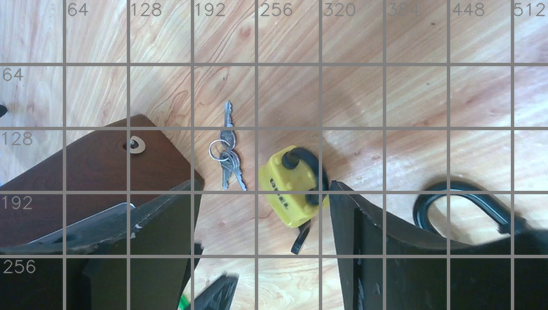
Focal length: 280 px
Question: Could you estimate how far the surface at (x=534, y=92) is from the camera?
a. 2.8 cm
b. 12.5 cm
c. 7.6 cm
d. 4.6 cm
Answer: b

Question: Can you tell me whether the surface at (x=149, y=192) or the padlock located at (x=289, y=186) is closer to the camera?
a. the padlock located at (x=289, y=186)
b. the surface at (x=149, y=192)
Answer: a

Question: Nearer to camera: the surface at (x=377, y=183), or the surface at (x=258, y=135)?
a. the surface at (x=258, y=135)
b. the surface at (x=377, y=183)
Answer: b

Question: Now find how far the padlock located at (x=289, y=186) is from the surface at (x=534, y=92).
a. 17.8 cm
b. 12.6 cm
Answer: b

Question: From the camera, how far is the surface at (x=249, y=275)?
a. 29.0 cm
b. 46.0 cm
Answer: a

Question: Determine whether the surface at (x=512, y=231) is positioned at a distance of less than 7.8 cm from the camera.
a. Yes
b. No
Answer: b

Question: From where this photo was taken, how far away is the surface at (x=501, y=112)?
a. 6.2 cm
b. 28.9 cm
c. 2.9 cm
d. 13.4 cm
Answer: d

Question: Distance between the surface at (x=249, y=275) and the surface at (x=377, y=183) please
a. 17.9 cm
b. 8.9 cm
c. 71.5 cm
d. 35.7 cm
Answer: a

